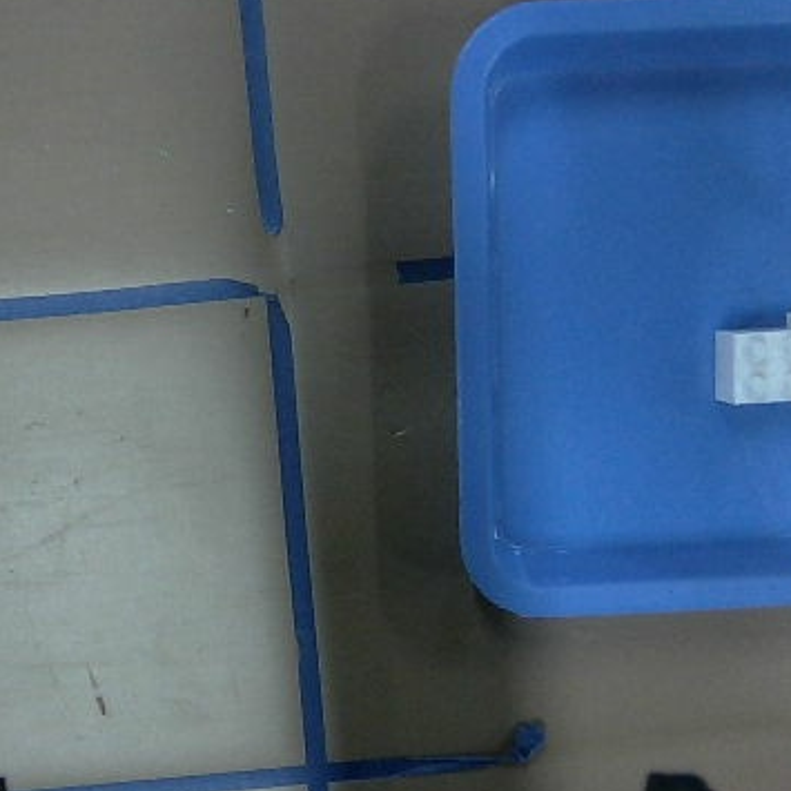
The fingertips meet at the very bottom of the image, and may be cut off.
lateral correction for the blue tray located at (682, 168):
Right.
forward gap from fingertips along the approach axis to the blue tray:
32.3 cm.
EE-frame vertical error the blue tray:
13.7 cm up.
